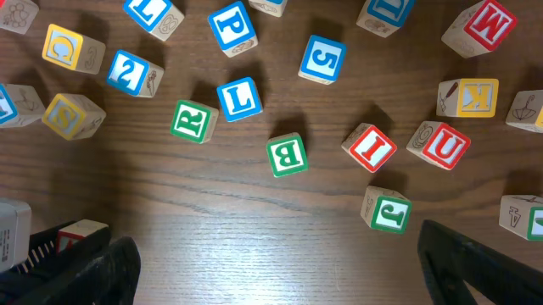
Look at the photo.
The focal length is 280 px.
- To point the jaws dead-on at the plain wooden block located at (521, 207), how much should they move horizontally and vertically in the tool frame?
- Aligning the claw with the plain wooden block located at (521, 207) in the gripper frame takes 8.6 inches right and 2.8 inches down.
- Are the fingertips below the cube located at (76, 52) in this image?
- Yes.
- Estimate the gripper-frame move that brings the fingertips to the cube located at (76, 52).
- Move 6.2 inches left, 2.1 inches up and 6.5 inches forward.
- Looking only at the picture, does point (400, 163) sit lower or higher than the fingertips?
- In the picture, point (400, 163) appears higher than the fingertips.
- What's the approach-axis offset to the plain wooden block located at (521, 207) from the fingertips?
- 4.9 inches forward.
